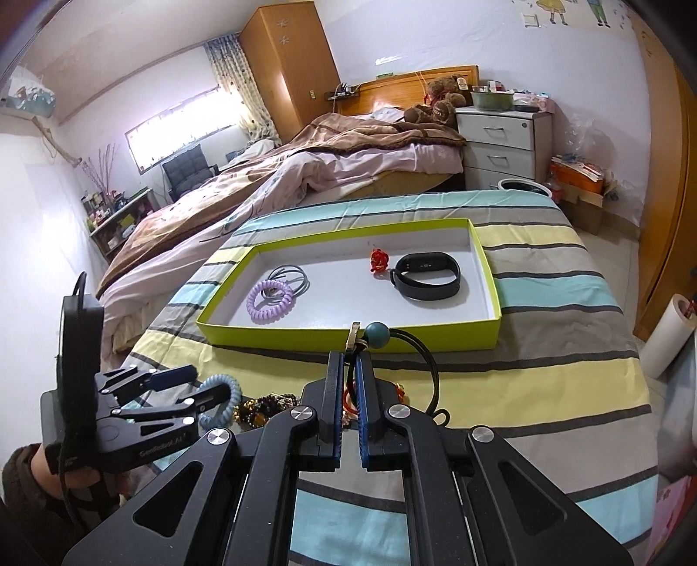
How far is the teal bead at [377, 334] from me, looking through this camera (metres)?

0.132 metres

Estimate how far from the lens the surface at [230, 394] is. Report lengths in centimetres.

20.1 centimetres

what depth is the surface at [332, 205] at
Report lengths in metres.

0.454 metres

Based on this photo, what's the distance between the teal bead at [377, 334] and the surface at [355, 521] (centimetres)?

11.5 centimetres

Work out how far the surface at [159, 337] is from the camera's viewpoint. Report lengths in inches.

11.6 inches

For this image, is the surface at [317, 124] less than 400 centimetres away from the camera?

yep

